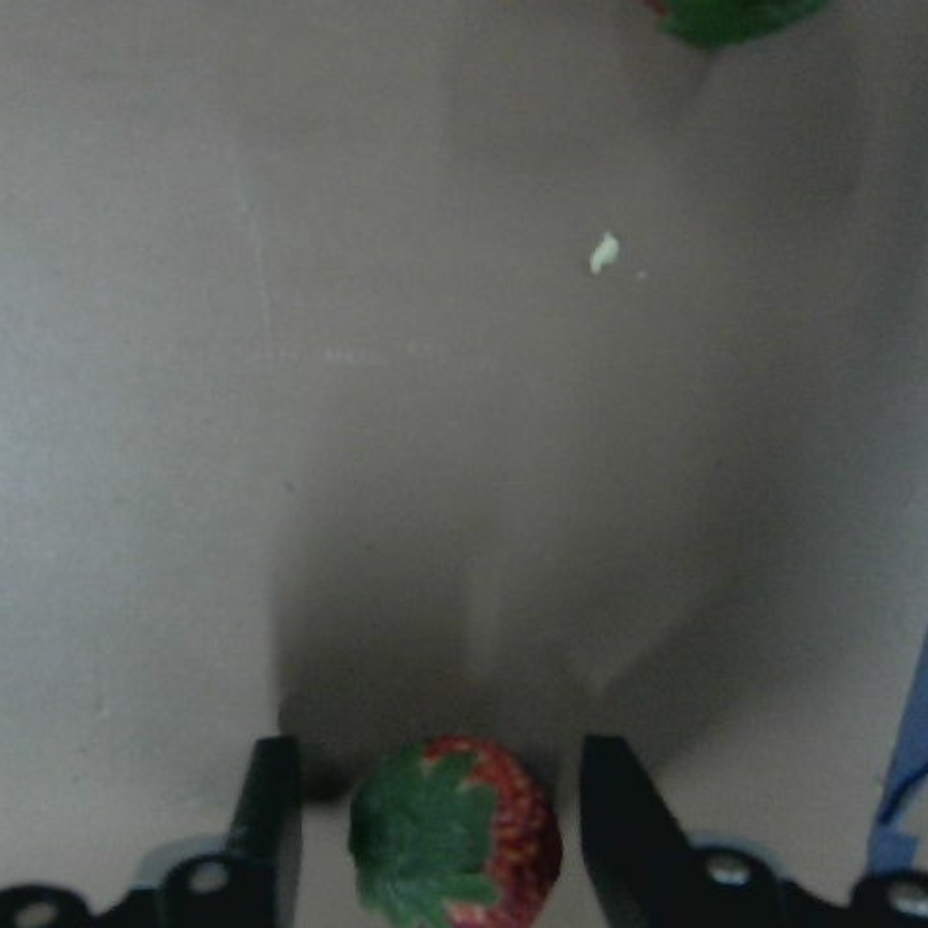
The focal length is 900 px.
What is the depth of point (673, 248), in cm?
13.6
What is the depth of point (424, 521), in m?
0.145
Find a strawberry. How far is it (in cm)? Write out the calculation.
Location: (453, 841)
Endpoints: (350, 832), (557, 832)
Size in the image = 557 − 350 = 207 px
Actual size ≈ 3.2 cm
Depth = focal length × actual size ÷ size in the image = 900 × 3.2 ÷ 207 = 13.9 cm
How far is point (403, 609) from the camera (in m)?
0.150
